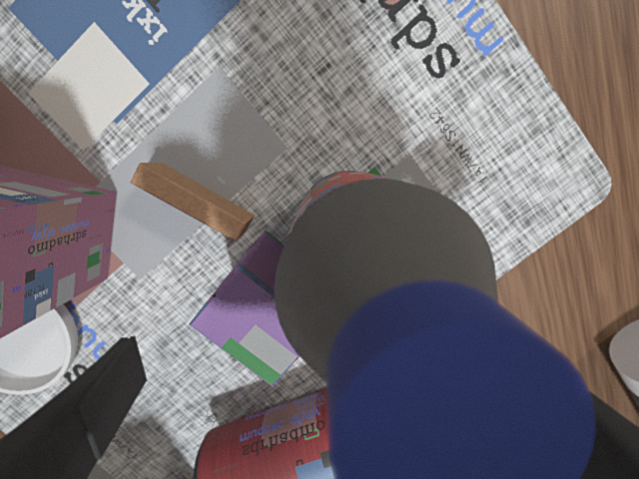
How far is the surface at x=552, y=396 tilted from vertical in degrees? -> 90°.
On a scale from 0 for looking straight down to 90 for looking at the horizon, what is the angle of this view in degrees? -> 13°.
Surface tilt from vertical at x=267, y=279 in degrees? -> 0°.
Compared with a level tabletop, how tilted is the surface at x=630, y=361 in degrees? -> 90°.
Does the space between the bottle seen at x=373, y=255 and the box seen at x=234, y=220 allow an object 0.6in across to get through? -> Yes.
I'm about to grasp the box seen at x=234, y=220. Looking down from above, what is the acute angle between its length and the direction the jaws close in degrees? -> 31°.
